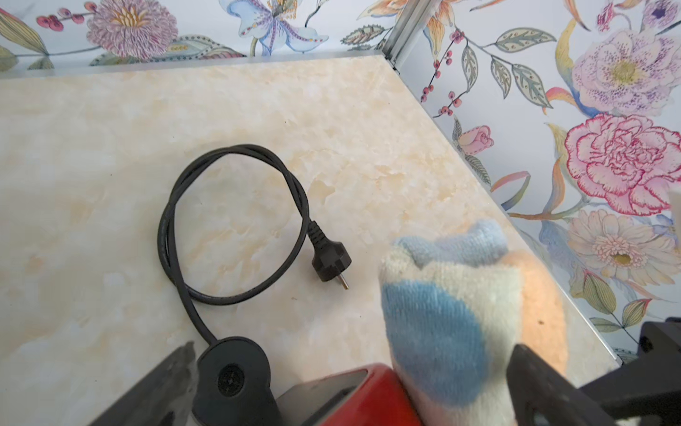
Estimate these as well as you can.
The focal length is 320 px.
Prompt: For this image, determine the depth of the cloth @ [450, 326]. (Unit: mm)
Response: Looks like 101 mm.

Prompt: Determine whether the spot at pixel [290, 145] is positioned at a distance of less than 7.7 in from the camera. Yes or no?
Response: no

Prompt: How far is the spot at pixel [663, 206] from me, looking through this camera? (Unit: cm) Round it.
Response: Approximately 42 cm.

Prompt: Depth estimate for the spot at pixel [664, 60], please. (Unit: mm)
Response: The camera is 371 mm from the spot at pixel [664, 60].

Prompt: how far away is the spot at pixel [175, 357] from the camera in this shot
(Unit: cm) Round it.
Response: It's roughly 9 cm from the lens.

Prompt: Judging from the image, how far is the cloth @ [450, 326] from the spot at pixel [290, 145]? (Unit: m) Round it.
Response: It's about 0.34 m.

